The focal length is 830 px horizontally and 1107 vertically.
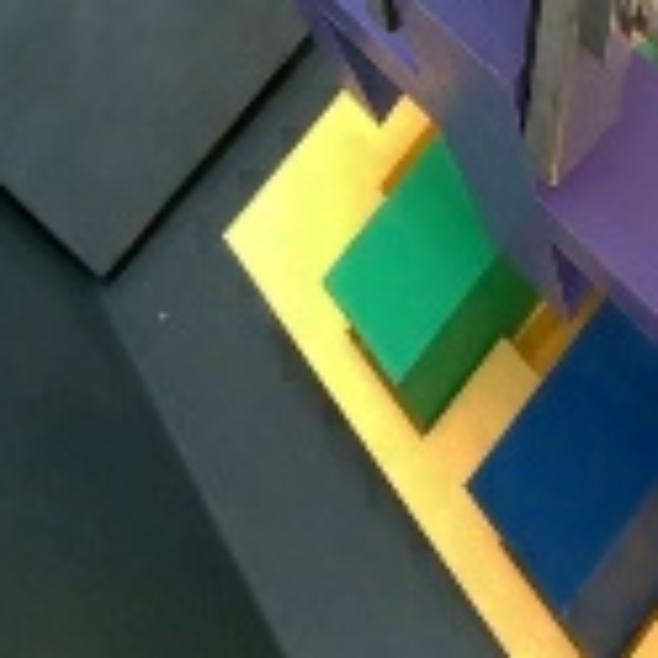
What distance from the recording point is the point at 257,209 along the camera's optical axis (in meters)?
0.303

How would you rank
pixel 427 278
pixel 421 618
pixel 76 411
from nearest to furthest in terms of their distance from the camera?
pixel 427 278, pixel 421 618, pixel 76 411

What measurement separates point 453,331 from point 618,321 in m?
0.070

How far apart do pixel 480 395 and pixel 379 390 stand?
32 mm

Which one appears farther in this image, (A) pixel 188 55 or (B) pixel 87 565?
(A) pixel 188 55

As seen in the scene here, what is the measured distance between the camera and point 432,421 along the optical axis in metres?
0.251

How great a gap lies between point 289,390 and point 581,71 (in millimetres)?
221

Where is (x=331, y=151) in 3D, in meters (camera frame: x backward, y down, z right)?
(-0.298, -0.048, 0.001)

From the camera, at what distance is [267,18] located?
38.2 centimetres

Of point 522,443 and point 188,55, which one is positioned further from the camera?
point 188,55

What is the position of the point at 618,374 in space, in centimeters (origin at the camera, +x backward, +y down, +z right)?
(-16.4, 0.7, 5.9)

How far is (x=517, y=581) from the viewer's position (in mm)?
225

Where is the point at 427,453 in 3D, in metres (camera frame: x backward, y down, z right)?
(-0.247, 0.027, 0.029)

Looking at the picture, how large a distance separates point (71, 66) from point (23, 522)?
0.169 m

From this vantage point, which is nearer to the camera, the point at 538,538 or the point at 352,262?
the point at 538,538

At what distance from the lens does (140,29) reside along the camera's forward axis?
14.71 inches

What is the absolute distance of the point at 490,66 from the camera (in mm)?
139

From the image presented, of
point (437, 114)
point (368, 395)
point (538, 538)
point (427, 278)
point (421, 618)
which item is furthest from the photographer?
point (421, 618)

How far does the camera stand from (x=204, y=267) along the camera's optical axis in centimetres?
37.6

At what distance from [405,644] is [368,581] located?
0.86 inches

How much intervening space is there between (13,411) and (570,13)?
23.4 cm

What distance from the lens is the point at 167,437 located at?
35.1 cm

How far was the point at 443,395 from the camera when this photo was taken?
247 millimetres
